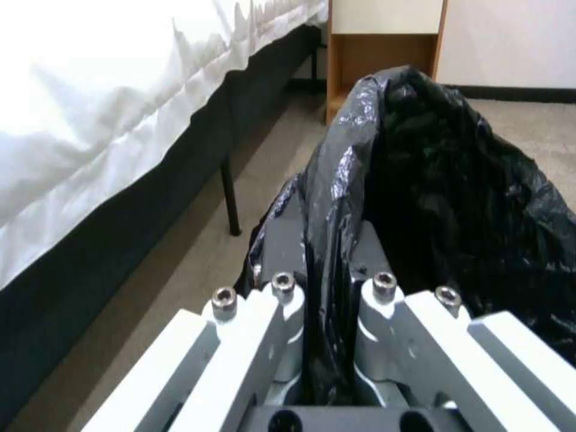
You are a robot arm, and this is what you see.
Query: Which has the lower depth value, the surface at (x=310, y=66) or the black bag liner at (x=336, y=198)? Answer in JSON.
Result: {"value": "black bag liner at (x=336, y=198)"}
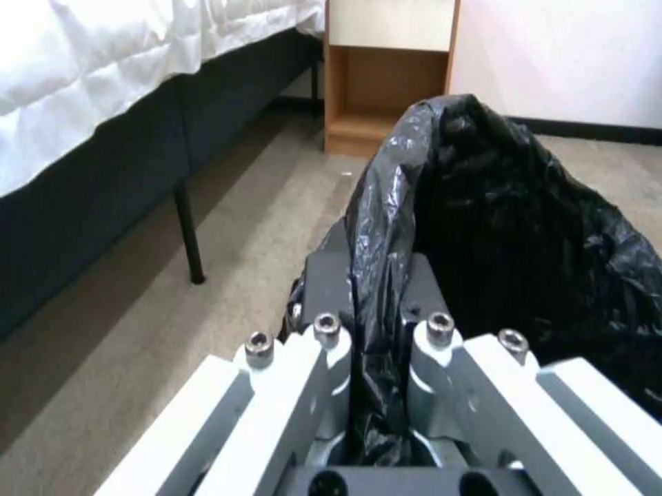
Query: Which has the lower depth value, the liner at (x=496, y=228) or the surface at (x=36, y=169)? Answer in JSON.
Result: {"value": "liner at (x=496, y=228)"}
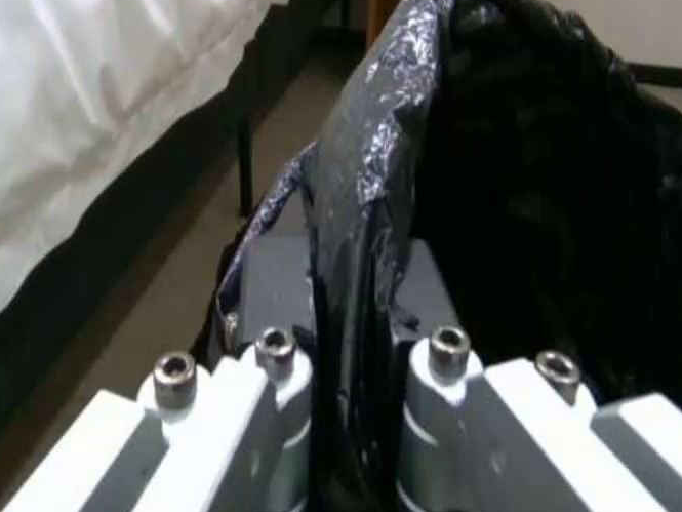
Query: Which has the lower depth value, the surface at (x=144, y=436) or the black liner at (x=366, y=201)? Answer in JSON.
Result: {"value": "surface at (x=144, y=436)"}
